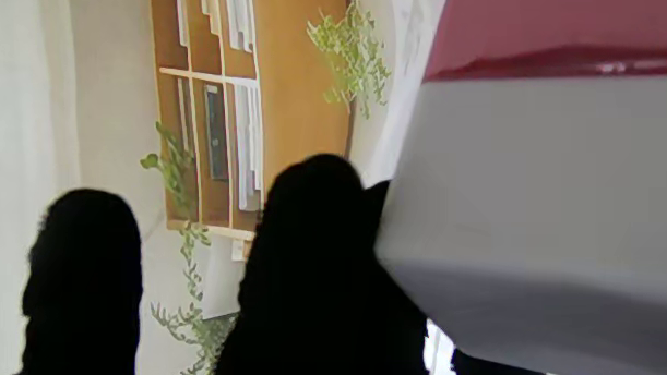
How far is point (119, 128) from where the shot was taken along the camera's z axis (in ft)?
1.317

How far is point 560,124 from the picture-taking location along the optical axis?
7.4 centimetres

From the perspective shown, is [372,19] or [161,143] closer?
[161,143]

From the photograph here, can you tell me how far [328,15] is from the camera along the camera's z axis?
63.0 centimetres

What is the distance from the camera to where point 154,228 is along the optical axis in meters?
0.416

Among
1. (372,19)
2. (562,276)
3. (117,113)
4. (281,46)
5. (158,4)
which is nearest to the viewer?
(562,276)

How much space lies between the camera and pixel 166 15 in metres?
0.447

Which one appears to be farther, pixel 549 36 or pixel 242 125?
pixel 242 125

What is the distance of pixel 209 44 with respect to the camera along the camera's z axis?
480 mm

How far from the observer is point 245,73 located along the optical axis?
1.672 ft

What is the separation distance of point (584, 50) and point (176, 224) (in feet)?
1.263

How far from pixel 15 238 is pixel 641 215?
34.5 cm

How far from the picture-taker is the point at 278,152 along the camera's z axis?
540mm

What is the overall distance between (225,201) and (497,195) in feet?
1.370

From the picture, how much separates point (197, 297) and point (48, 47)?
19.8 centimetres

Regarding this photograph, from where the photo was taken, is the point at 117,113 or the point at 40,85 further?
the point at 117,113

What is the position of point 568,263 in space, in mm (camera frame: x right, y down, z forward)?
(27, 9, 67)

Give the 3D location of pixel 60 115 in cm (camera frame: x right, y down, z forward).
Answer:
(-16.5, -4.3, 36.7)

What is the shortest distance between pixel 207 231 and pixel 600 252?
41.3 centimetres

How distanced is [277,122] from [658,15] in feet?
1.556

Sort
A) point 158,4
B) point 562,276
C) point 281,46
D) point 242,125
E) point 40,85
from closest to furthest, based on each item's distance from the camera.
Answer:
point 562,276 < point 40,85 < point 158,4 < point 242,125 < point 281,46

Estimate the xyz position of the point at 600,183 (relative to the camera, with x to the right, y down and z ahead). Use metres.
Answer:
(0.031, 0.000, 0.069)

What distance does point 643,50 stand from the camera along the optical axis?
7.4 cm
